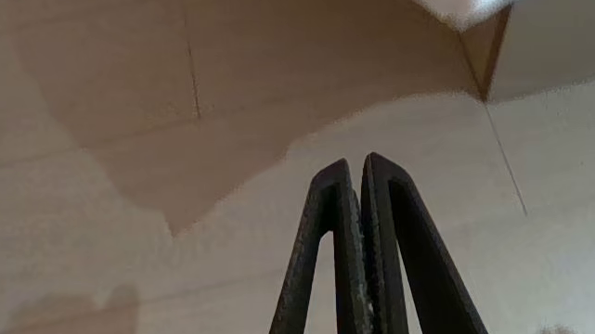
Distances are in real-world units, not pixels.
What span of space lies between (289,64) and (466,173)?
0.240 metres

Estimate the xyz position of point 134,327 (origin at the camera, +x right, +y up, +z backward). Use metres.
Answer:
(-0.165, -0.163, -0.603)

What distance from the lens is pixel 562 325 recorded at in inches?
21.98

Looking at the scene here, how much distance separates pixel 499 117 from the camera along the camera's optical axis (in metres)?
0.657

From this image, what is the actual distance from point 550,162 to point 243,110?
338mm

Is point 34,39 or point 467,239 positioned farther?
point 34,39

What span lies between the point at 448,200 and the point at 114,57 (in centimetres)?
43.2

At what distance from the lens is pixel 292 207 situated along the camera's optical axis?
0.638m

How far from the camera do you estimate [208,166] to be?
668 millimetres

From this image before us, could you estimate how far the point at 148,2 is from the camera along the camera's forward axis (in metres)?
0.774

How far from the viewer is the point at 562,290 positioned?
57.3 cm

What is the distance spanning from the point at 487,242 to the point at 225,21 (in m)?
0.405

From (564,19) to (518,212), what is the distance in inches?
7.50

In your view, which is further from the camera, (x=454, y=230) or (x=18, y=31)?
(x=18, y=31)

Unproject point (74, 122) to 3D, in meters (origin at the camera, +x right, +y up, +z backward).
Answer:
(-0.260, 0.052, -0.711)

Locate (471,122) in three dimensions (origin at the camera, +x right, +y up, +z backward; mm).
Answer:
(189, 47, -657)

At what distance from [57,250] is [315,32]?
0.384m

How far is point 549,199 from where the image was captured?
0.611 meters

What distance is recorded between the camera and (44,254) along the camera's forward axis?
0.648 metres

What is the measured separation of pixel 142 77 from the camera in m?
0.727
